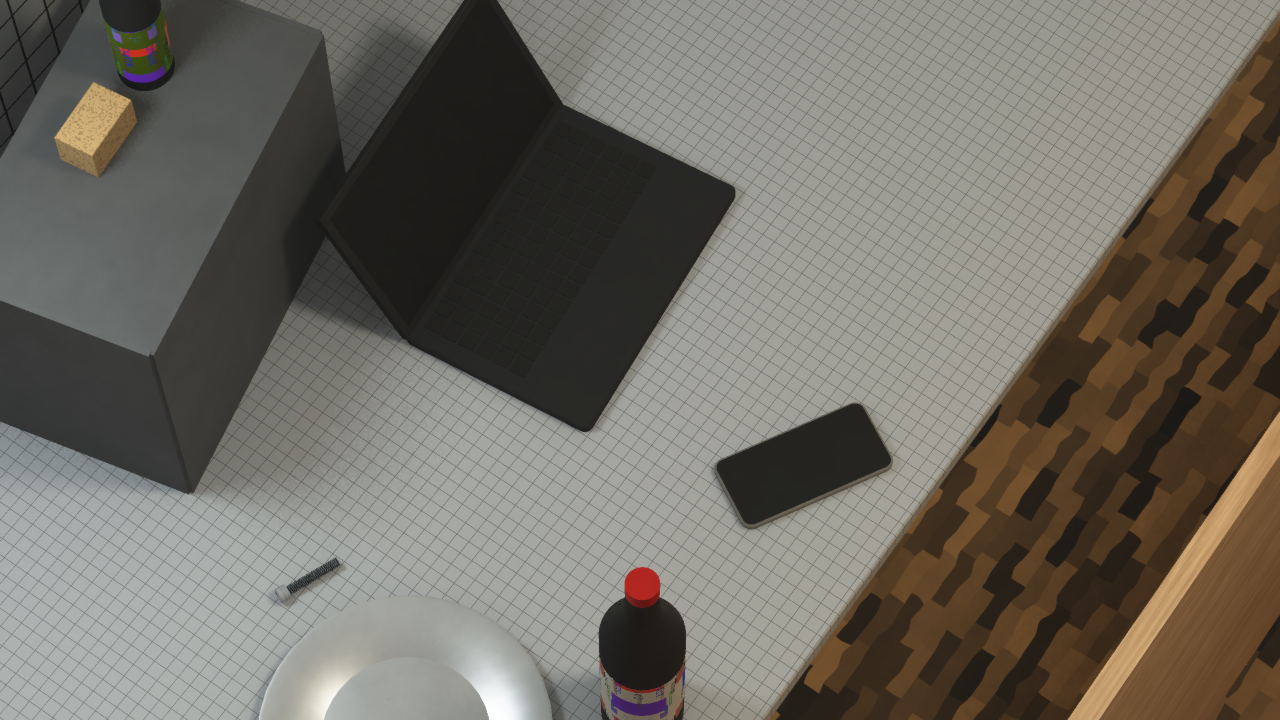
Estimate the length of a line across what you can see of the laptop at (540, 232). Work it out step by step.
Real size: about 33.4 cm
Endpoints: (380, 123), (662, 314)
Size in pixels = sqrt((662 - 380)^2 + (314 - 123)^2) = 341 px
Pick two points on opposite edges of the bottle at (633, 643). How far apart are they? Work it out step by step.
Real size: about 7.4 cm
Endpoints: (599, 643), (685, 643)
Size in pixels = 685 - 599 = 86 px
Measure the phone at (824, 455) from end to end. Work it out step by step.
Real size: about 15.7 cm
Endpoints: (728, 497), (878, 432)
Size in pixels = sqrt((878 - 728)^2 + (497 - 432)^2) = 163 px
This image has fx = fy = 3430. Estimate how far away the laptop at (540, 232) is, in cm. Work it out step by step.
Distance = focal length * real size / size in pixels = 3430 * 33.4 / 341 = 336.0 cm
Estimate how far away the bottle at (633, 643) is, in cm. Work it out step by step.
Distance = focal length * real size / size in pixels = 3430 * 7.4 / 86 = 295.1 cm
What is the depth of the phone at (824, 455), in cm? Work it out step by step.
Distance = focal length * real size / size in pixels = 3430 * 15.7 / 163 = 330.4 cm
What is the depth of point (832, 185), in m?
3.382
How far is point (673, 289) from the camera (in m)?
3.318
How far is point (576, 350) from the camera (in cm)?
328.8
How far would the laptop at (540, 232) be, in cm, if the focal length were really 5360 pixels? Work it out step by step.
Distance = focal length * real size / size in pixels = 5360 * 33.4 / 341 = 525.0 cm
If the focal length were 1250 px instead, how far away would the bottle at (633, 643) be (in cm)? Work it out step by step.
Distance = focal length * real size / size in pixels = 1250 * 7.4 / 86 = 107.6 cm
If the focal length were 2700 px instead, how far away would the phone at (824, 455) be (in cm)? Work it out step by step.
Distance = focal length * real size / size in pixels = 2700 * 15.7 / 163 = 260.1 cm
